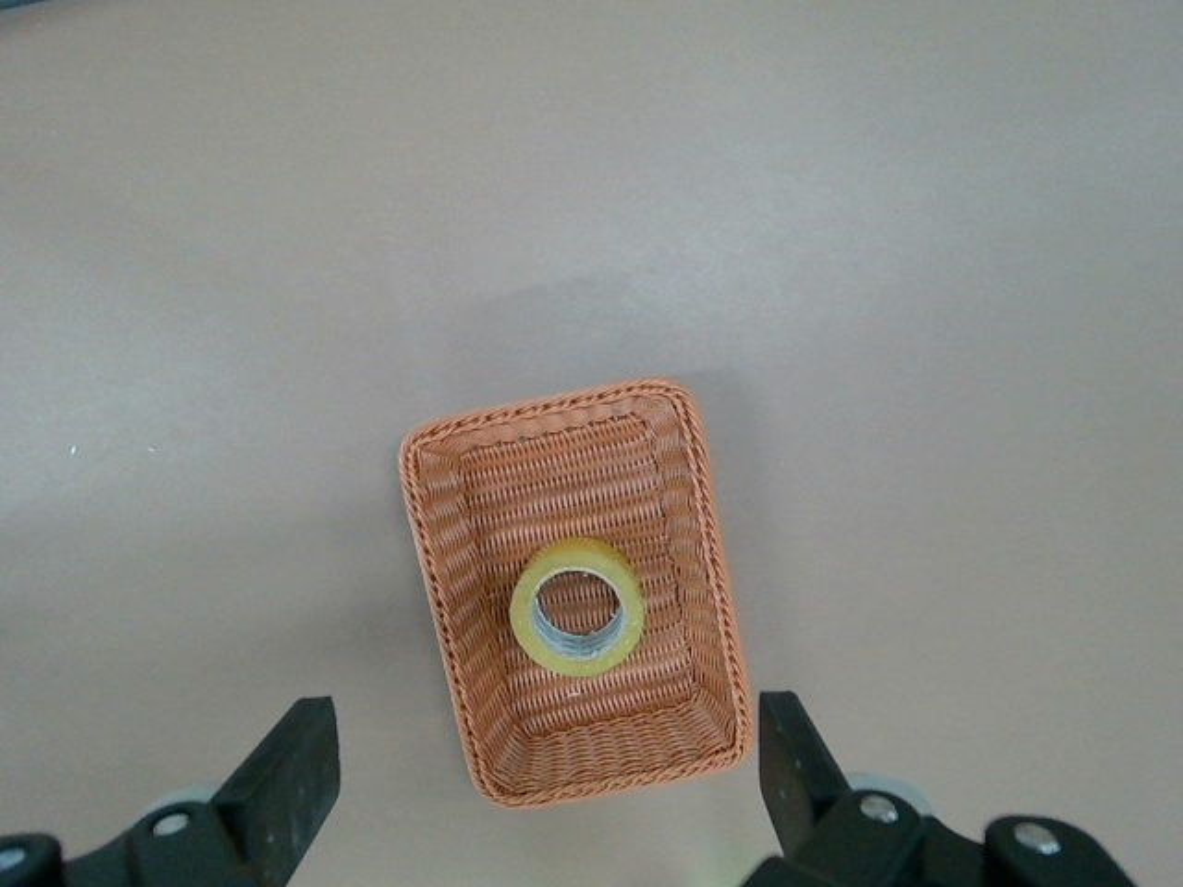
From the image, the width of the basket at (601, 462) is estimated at 24.0 cm.
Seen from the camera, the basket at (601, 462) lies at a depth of 62.3 cm.
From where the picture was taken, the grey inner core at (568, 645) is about 62.3 cm away.
